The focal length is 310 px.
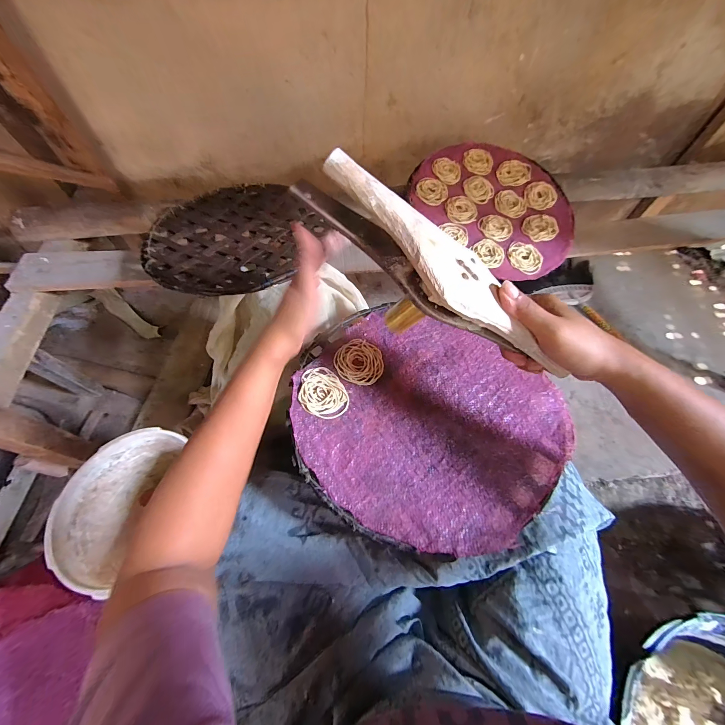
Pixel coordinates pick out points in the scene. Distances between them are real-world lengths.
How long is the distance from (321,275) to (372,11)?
586 mm

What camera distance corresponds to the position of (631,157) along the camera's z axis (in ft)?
3.06

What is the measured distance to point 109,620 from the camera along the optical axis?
0.718 feet

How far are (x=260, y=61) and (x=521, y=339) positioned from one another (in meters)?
0.90

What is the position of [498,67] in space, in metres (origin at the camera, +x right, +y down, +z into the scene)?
(0.321, -0.694, 0.722)

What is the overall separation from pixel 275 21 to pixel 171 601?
3.347 ft

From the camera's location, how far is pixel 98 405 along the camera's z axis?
0.80 m

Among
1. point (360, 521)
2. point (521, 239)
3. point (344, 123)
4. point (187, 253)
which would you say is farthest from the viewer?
point (344, 123)

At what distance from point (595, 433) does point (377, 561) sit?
2.178ft

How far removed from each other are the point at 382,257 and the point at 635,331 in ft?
3.61

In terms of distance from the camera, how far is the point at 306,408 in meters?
0.41

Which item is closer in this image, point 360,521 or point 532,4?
point 360,521

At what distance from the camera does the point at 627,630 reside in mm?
623

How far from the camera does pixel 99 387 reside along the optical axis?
831 millimetres

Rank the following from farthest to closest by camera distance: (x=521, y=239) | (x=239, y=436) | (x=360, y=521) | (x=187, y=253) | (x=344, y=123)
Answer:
(x=344, y=123) → (x=521, y=239) → (x=187, y=253) → (x=360, y=521) → (x=239, y=436)

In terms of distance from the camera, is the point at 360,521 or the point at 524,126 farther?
the point at 524,126

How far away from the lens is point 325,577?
0.39 metres

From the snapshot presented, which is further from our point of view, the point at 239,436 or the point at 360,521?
the point at 360,521

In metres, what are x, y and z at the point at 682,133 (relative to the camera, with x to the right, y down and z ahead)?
(0.901, -0.646, 0.864)

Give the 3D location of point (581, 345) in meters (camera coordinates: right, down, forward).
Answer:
(0.186, -0.014, 0.260)

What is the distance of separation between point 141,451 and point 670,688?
3.113 ft

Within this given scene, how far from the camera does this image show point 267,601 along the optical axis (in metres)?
0.37

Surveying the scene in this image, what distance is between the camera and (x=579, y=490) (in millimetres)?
456
